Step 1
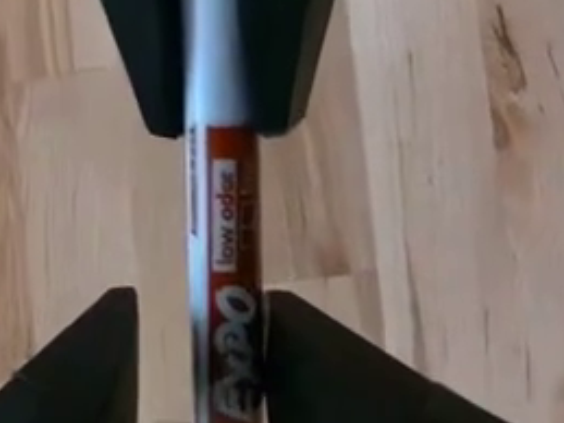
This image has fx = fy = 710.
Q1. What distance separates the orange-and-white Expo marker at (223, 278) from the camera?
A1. 9.3 cm

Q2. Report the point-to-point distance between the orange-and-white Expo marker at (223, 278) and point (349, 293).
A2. 17.5 cm

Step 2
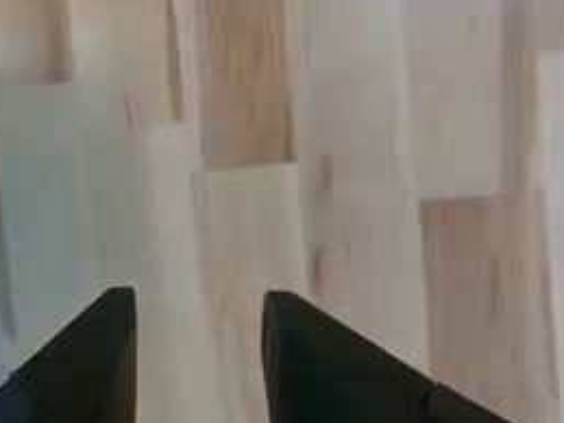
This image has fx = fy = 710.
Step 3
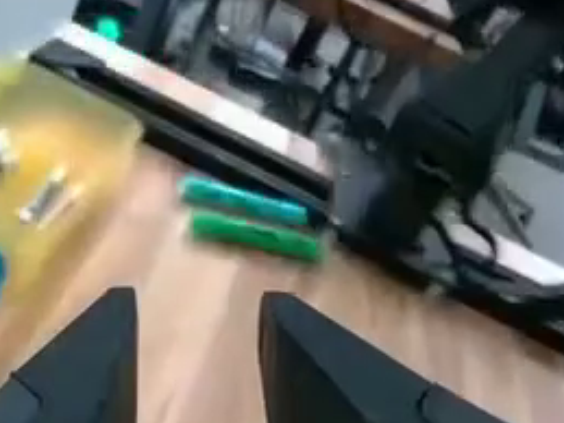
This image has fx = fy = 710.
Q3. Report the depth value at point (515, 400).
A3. 60.6 cm

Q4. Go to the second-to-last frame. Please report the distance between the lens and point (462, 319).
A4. 28.8 cm

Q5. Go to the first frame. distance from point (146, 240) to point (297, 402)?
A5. 18.4 cm

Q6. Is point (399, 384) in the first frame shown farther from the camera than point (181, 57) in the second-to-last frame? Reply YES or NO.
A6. NO

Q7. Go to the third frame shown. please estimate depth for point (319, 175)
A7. 74.3 cm

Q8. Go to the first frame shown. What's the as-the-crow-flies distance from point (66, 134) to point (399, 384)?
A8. 21.8 cm

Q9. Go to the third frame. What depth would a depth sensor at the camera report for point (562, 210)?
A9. 354.2 cm

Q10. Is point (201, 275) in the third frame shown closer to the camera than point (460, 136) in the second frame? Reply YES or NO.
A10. NO

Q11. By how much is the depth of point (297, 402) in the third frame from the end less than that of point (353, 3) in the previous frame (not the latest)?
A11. 18.9 cm

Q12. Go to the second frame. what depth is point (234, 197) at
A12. 29.3 cm

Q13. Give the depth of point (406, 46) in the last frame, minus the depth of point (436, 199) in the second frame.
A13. 142.1 cm

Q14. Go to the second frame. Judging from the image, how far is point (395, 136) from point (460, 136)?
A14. 2.3 cm

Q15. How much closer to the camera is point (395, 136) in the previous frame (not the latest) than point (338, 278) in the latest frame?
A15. 34.9 cm

